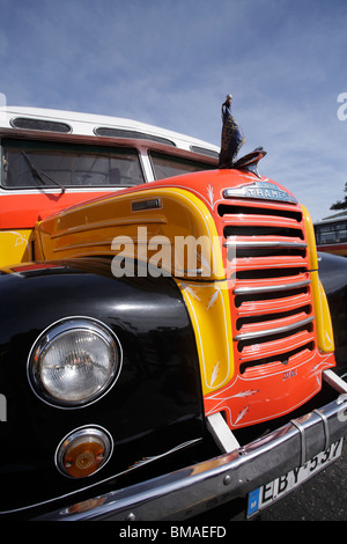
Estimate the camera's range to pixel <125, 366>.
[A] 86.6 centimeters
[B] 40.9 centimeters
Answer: A
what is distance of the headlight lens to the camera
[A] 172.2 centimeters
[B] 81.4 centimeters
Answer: B
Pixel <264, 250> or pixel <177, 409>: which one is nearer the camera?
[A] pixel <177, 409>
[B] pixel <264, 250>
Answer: A
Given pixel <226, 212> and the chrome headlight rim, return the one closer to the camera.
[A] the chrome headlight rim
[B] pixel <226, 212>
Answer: A
